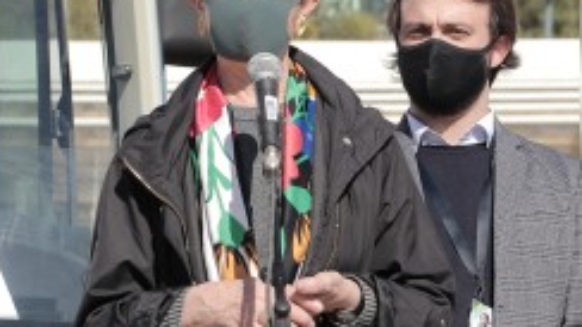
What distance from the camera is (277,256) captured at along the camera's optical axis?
13.7 feet

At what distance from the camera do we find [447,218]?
5685 millimetres

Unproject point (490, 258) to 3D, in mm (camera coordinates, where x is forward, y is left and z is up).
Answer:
(5656, -437, -209)

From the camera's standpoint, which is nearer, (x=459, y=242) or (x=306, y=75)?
(x=306, y=75)

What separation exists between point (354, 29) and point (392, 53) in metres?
30.0

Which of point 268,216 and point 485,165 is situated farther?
point 485,165

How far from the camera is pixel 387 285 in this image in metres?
4.57

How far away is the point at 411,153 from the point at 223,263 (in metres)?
1.24

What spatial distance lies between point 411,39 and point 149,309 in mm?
1492

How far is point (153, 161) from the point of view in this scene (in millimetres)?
4549

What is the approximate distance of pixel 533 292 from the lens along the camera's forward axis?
18.5 feet

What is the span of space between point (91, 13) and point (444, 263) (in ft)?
7.82

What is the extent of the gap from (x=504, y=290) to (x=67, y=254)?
1198 mm

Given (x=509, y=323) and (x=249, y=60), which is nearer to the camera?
(x=249, y=60)

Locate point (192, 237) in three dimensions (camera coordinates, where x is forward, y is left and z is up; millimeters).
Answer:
(4544, 174, -130)

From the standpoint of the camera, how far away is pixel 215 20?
4.56 m

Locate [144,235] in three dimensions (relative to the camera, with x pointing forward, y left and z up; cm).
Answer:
(463, 26, -13)

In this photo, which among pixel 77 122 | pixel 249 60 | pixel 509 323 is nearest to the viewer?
pixel 249 60

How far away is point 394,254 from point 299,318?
377 mm

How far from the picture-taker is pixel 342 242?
4.60m

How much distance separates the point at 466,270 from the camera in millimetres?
5606

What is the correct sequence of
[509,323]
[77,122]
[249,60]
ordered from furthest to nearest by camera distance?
[77,122] → [509,323] → [249,60]

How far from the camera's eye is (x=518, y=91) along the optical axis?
23.2 meters
